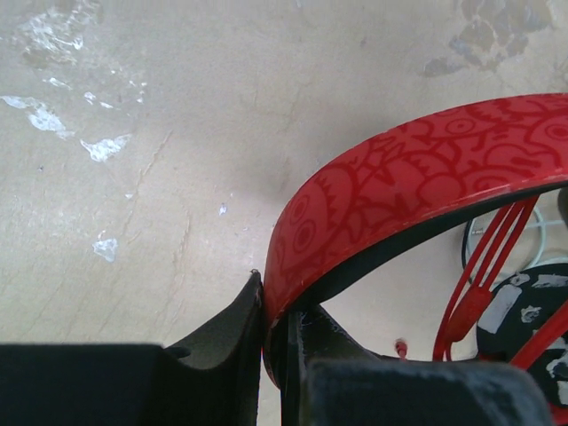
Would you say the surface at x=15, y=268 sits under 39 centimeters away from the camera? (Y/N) Y
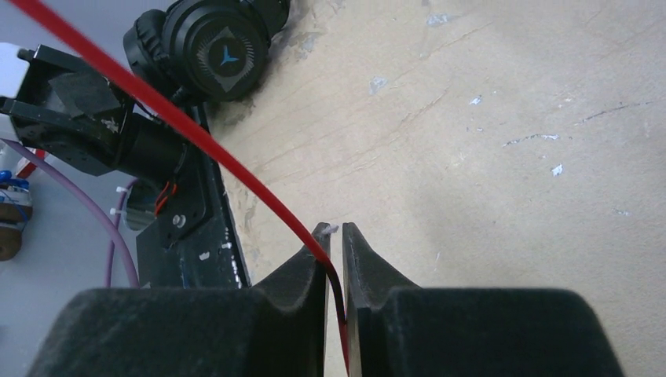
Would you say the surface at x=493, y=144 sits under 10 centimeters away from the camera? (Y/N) N
